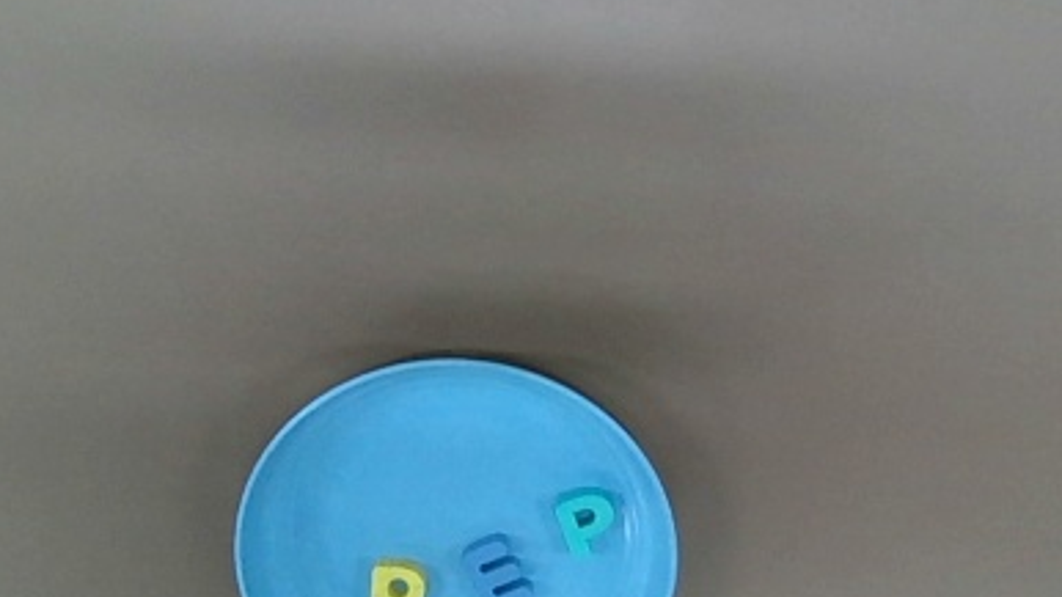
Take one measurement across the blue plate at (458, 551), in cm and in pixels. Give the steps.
Physical span ≈ 19.7 cm
Opposite edges: (237, 551), (675, 551)
Span in the image = 675 - 237 = 438 px
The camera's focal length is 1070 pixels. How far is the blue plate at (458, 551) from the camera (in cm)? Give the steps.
Depth = focal length · physical span / span in the image = 1070 · 19.7 / 438 = 48.1 cm
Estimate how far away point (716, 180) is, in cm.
45.1
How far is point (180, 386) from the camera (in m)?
0.478
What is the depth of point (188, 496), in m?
0.495
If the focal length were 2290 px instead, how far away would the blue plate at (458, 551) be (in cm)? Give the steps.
Depth = focal length · physical span / span in the image = 2290 · 19.7 / 438 = 103.0 cm
